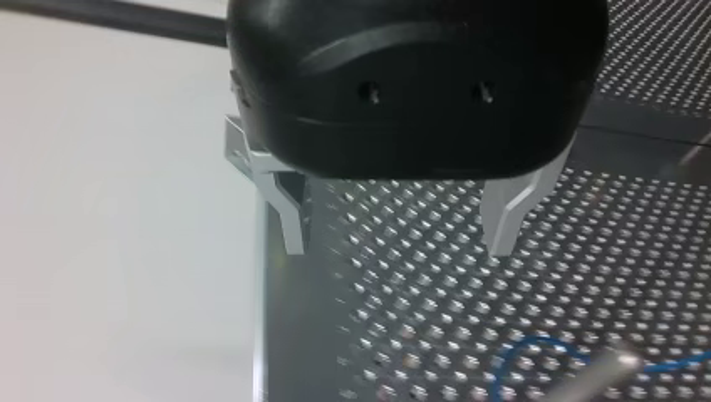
1. checking depth order, point (x=222, y=354) or the blurred metal rod at (x=604, y=371) nearer the camera?
1: point (x=222, y=354) 2: the blurred metal rod at (x=604, y=371)
2: the blurred metal rod at (x=604, y=371)
2. Point (x=51, y=327) to the blurred metal rod at (x=604, y=371), how far?
1: 0.523 m 2: 0.916 m 3: 0.299 m
3: 0.299 m
3. What's the camera depth reading for point (x=141, y=243)?
1: 0.116 m 2: 0.362 m 3: 0.205 m
2: 0.362 m
